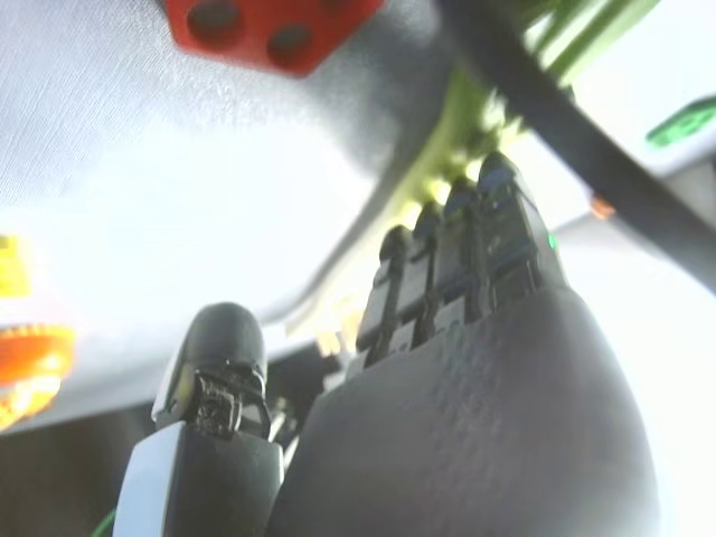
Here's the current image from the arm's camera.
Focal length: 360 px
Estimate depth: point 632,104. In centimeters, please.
22.0cm
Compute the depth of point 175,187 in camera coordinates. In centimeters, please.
13.8cm
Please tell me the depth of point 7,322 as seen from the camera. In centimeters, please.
19.2cm
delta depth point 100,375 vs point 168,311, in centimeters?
11.0cm
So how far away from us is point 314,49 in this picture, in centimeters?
9.4cm
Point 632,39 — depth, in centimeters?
15.4cm
